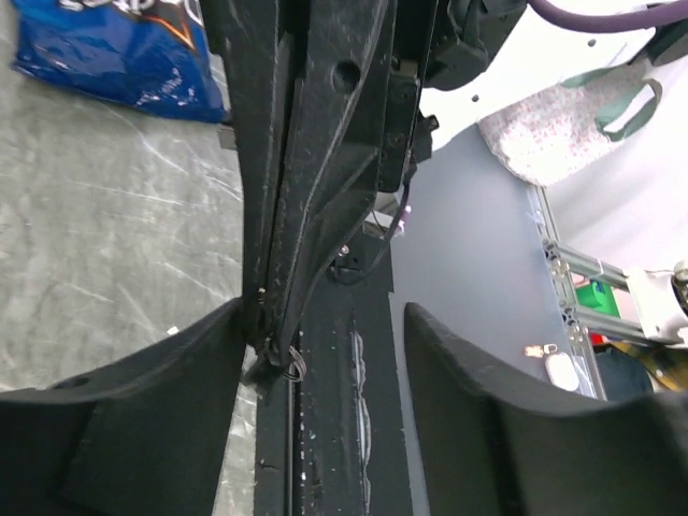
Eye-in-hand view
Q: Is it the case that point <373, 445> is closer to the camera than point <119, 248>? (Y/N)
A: N
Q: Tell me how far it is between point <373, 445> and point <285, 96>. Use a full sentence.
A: Between point <373, 445> and point <285, 96>, the distance is 35.7 cm.
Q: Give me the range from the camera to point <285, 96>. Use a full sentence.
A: From the look of it, point <285, 96> is 11.5 cm from the camera.
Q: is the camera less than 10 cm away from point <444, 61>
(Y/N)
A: N
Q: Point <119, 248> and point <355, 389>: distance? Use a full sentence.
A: Between point <119, 248> and point <355, 389>, the distance is 24.3 cm.
